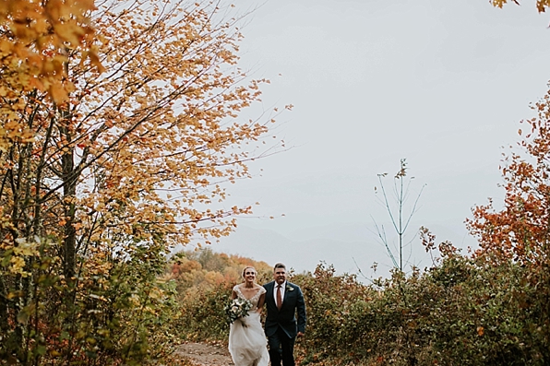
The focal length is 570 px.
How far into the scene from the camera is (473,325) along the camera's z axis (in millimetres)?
5940

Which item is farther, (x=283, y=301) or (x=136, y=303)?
(x=283, y=301)

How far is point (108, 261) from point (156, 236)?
84cm

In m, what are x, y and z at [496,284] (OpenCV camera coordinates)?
(2.51, 1.15, 6.67)

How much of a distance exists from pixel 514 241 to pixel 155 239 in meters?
11.5

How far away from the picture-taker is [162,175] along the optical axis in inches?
352

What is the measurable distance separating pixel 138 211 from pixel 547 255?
5413 millimetres

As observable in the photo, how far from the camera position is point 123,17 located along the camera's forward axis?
874 cm

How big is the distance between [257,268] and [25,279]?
68.0 ft

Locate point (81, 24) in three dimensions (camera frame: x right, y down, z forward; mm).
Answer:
(-889, -729, 2599)

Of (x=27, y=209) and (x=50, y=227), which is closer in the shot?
(x=27, y=209)

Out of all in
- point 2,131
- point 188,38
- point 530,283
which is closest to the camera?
point 2,131

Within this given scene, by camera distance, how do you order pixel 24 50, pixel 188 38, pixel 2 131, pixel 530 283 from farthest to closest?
pixel 188 38
pixel 530 283
pixel 2 131
pixel 24 50

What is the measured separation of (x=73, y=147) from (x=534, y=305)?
230 inches

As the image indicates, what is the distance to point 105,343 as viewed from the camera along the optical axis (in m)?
3.28

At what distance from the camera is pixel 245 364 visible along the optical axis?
32.3 feet

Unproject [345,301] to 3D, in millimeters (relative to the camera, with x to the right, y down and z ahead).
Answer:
(1621, 2750, 13361)

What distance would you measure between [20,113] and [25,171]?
912 mm

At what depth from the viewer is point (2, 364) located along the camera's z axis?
3.45 meters

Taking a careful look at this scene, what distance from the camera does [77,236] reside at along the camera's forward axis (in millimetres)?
8676

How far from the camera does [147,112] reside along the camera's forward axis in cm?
826

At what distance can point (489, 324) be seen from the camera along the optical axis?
5.66 m

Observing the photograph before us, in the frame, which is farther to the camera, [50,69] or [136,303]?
[136,303]
